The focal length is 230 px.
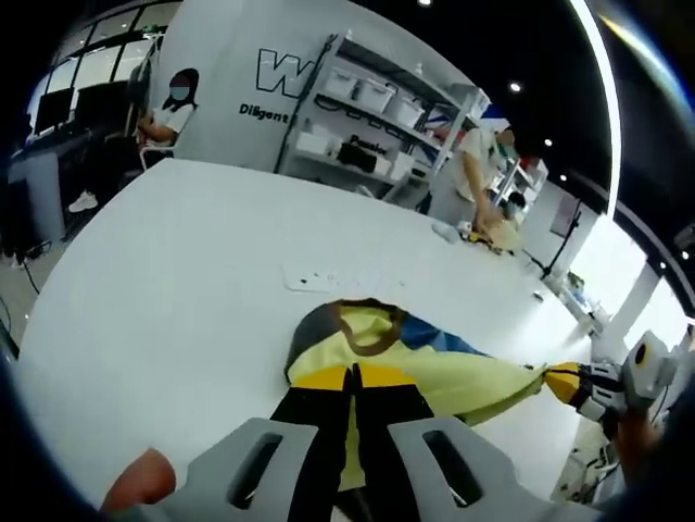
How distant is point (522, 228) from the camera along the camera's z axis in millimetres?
3800

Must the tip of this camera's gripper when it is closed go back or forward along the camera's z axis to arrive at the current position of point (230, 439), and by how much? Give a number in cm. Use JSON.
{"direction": "back", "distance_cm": 8.0}

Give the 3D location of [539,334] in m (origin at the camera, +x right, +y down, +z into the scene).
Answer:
(0.658, 0.259, 0.584)

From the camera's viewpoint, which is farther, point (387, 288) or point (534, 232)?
point (534, 232)

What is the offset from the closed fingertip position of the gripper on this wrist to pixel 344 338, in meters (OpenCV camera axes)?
(-0.007, 0.048, 0.157)

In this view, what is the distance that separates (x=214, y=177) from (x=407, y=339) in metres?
0.685

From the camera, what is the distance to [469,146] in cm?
118.4

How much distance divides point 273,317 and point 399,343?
18.9 cm

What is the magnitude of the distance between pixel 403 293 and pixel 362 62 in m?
2.435

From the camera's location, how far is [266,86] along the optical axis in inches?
65.84

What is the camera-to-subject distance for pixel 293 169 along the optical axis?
2185 millimetres

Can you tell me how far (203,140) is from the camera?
173.3 cm

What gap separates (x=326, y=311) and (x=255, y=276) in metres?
0.132

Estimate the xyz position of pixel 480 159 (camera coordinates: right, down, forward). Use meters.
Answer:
(0.806, -0.640, 1.190)

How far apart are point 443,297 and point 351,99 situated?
1.925 metres

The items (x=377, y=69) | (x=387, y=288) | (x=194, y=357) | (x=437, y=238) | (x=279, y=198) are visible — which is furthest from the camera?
(x=377, y=69)

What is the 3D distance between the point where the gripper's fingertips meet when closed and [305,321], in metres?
0.173

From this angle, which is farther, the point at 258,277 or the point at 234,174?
the point at 234,174

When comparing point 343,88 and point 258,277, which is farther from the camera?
point 343,88

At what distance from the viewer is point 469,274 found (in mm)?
736

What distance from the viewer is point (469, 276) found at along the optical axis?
2.367 feet

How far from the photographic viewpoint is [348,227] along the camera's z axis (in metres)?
0.637

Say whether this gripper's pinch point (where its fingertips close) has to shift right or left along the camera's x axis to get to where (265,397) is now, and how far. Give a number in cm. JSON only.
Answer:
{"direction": "left", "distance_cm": 9.0}

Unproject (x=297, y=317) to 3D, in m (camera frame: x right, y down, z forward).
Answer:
(-0.079, 0.079, 0.315)

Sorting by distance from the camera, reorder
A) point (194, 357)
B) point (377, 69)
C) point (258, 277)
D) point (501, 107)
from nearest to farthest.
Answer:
point (194, 357) → point (258, 277) → point (377, 69) → point (501, 107)

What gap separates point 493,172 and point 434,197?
50.8cm

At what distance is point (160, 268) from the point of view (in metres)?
0.261
